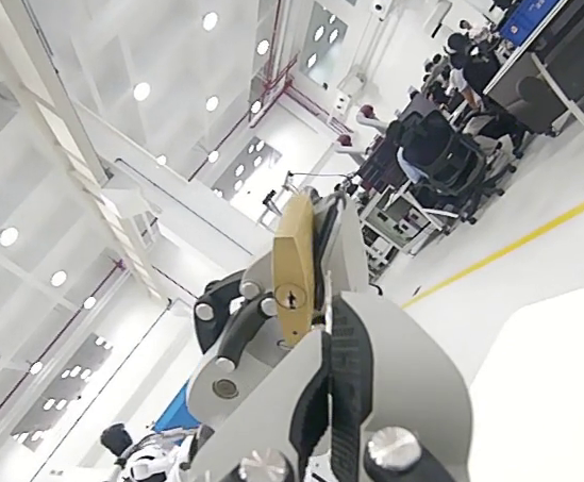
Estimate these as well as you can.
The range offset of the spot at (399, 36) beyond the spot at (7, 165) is 1.9 m.
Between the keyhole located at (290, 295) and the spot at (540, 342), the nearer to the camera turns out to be the keyhole located at (290, 295).
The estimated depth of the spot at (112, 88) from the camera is 4.9 m.
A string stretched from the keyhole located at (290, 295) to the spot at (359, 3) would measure 7.0 m.
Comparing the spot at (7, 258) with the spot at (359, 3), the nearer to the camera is the spot at (7, 258).
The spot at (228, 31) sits 6.2 m from the camera.
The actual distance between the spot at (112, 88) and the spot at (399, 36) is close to 3.3 m.
